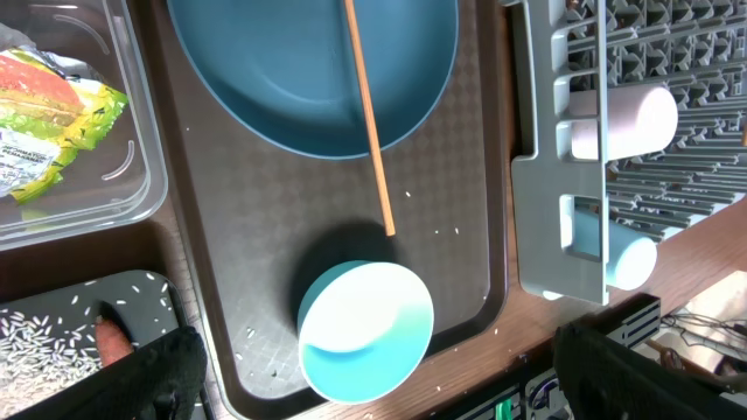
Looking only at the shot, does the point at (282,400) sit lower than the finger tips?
Yes.
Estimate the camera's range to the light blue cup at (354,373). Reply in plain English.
Close to 0.332 m.
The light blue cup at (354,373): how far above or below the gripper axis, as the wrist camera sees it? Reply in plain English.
Moving 0.203 m down aligns it.
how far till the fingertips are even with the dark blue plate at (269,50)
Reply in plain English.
It's 0.229 m.
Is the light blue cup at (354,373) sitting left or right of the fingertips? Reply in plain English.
Left for the light blue cup at (354,373).
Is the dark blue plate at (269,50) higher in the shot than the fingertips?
Yes.
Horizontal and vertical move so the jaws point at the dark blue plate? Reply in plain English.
0.078 m left and 0.056 m up in the gripper's own frame.
